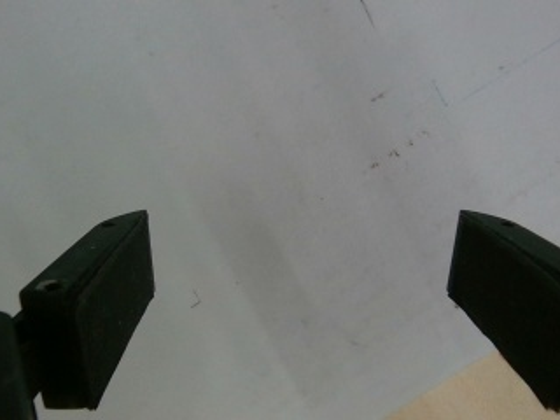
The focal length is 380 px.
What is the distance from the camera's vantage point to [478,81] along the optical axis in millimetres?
182

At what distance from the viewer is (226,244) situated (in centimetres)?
17.5

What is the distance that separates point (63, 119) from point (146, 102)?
0.04 meters

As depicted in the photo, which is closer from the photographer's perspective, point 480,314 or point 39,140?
point 480,314

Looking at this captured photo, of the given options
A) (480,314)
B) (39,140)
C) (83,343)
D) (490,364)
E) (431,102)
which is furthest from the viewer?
(490,364)

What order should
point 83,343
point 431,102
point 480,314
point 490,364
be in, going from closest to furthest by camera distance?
point 83,343
point 480,314
point 431,102
point 490,364

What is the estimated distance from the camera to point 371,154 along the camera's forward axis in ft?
0.59

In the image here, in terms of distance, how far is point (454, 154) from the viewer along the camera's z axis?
0.604 feet

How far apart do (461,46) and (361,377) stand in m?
0.17

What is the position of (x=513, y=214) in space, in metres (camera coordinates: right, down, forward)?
(0.115, 0.002, 0.190)

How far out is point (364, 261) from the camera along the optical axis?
0.18 meters

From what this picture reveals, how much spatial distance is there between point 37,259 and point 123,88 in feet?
0.28

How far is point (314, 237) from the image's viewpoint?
179 mm

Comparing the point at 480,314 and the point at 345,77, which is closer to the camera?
the point at 480,314

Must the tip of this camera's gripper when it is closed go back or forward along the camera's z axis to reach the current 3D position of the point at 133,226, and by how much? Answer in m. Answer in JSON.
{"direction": "back", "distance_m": 0.024}

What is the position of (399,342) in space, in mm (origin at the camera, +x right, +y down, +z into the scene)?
(59, 65, 189)

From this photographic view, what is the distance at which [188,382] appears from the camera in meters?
0.18

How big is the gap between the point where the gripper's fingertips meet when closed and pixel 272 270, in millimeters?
69

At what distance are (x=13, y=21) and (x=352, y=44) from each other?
0.15 m

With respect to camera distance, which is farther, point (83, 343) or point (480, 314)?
point (480, 314)

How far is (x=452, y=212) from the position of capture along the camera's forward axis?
0.612 ft

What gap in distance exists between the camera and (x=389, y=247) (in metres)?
0.18

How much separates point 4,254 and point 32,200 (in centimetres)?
2.8

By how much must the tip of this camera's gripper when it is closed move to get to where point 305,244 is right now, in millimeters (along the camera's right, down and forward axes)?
(7, 7, 67)

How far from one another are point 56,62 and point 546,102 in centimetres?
22.7

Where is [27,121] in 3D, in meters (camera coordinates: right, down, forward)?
(-0.110, -0.038, 0.159)

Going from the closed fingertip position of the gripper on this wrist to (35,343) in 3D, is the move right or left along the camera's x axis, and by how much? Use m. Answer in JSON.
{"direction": "left", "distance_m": 0.047}
